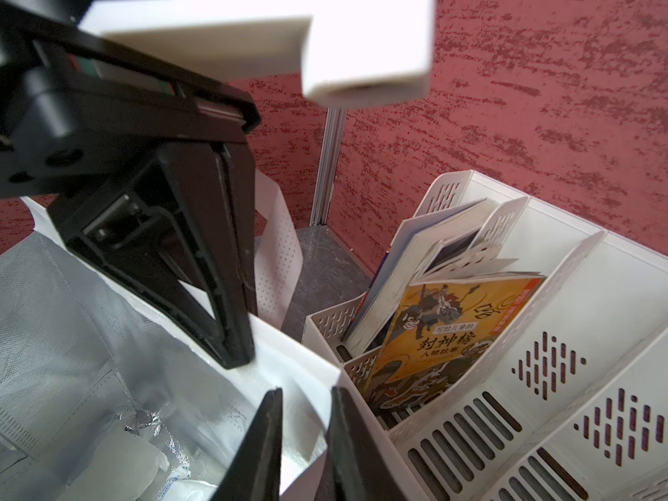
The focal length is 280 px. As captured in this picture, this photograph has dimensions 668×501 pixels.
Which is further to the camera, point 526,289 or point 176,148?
point 526,289

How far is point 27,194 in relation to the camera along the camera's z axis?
0.258 feet

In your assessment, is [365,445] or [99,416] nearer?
[365,445]

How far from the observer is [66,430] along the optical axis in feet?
0.776

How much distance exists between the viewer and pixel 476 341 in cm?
35.7

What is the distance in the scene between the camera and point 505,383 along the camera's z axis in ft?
1.498

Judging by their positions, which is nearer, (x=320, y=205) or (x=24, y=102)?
(x=24, y=102)

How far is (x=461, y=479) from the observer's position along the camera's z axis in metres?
0.365

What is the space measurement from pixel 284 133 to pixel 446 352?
1.715 feet

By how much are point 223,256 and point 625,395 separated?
46.7 cm

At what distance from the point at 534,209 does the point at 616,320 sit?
0.451 ft

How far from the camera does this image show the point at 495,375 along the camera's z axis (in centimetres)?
46.5

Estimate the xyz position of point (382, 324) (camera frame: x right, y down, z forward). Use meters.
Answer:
(0.061, 0.092, 0.386)

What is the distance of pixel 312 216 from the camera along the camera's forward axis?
0.806 m

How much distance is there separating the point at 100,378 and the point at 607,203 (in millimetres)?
557

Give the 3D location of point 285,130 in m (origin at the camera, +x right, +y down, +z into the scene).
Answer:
(-0.115, -0.258, 0.631)

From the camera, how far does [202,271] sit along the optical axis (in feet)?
0.301

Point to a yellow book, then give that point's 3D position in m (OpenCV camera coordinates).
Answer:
[449,330], at (0.123, 0.081, 0.325)

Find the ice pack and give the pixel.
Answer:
[133,459]
